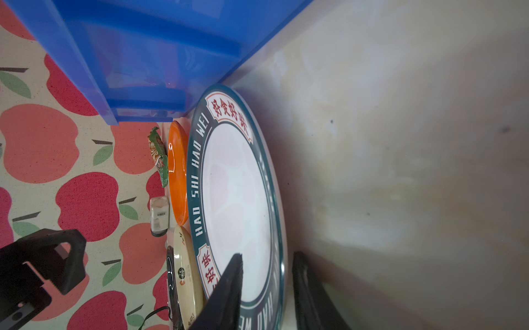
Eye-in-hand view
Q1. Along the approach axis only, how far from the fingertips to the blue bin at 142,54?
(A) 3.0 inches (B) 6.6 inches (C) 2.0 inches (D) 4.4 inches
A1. C

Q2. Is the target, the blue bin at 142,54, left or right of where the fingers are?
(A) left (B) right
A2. A

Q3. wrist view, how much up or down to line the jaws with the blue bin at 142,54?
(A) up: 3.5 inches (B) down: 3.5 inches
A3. A

